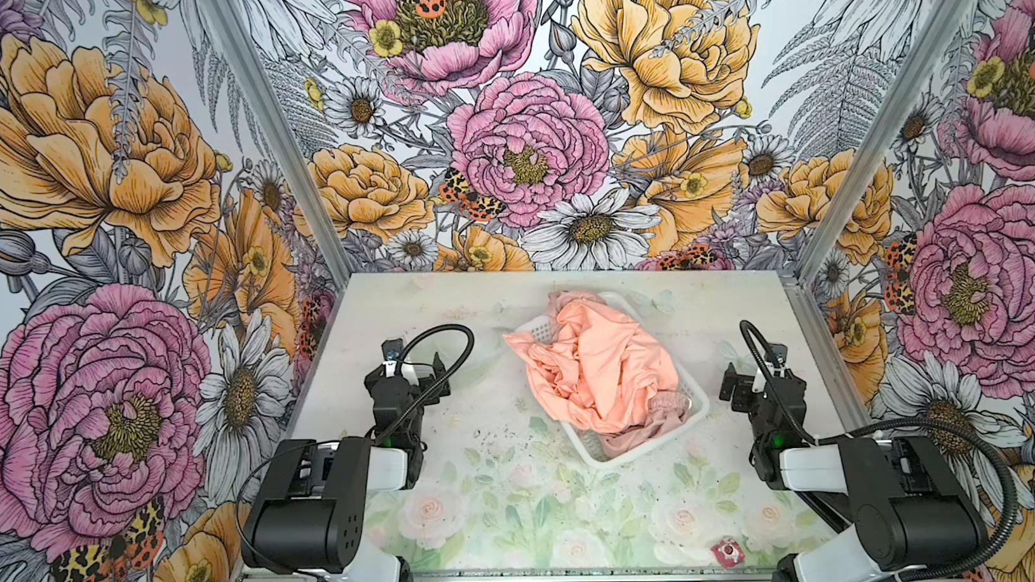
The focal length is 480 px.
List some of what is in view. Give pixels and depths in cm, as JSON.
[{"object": "small red white card", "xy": [728, 553], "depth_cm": 76.4}]
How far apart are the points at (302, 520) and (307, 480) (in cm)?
7.2
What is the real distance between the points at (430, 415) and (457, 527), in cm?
23.2
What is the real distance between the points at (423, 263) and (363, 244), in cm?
15.3
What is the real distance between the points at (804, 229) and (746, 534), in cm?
74.1
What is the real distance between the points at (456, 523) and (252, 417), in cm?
43.2
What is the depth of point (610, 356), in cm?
90.4
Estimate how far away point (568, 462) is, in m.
0.923
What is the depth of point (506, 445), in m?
0.943
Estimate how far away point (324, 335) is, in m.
1.169
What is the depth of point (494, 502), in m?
0.870
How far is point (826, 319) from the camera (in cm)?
120.3
